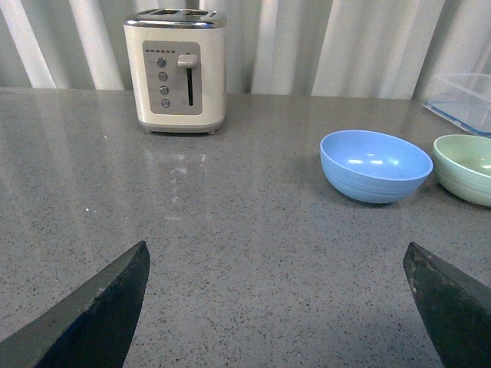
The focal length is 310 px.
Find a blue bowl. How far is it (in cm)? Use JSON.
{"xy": [372, 166], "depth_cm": 42.2}
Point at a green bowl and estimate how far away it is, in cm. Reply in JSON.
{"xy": [461, 156], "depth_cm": 43.9}
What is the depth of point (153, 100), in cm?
48.2
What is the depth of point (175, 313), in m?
0.239
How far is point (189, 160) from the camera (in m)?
0.457
